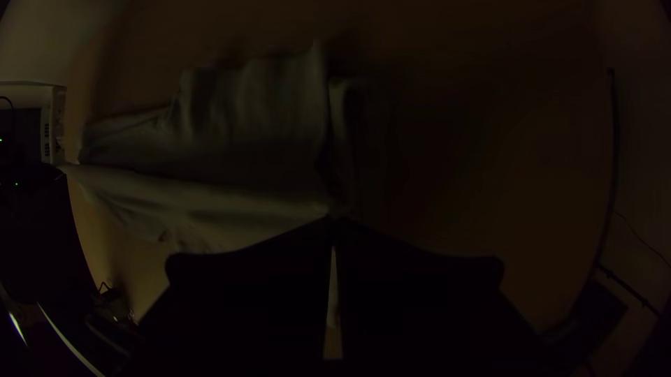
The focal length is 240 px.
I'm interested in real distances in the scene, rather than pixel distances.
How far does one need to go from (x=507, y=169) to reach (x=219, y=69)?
288mm

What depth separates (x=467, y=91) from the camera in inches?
7.05

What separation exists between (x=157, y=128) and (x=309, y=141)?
155 millimetres

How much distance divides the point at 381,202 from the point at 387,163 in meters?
0.032

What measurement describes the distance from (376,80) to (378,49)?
1.15 inches

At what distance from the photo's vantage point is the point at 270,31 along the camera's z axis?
207mm

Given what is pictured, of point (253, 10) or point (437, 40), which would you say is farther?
point (253, 10)

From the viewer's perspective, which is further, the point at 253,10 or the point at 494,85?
the point at 253,10

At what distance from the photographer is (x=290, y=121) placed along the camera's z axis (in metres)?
0.175

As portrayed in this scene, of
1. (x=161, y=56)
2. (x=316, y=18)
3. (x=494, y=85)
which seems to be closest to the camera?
(x=494, y=85)

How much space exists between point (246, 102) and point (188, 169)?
7.9 centimetres

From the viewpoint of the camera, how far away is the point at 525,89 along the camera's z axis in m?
0.166

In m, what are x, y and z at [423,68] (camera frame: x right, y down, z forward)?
(0.076, -0.078, 0.185)

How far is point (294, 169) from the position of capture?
0.171m

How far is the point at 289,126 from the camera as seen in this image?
174 mm

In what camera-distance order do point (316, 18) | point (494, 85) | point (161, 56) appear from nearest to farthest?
1. point (494, 85)
2. point (316, 18)
3. point (161, 56)

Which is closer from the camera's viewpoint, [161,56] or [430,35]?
[430,35]

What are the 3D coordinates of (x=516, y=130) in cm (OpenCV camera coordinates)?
(16.6, -2.6, 17.3)

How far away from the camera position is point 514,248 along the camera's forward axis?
0.595ft

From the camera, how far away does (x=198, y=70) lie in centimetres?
16.9

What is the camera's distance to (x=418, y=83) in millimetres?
187

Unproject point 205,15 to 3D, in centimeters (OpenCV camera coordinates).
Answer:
(-15.5, -17.3, 22.0)

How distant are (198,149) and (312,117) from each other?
0.104m
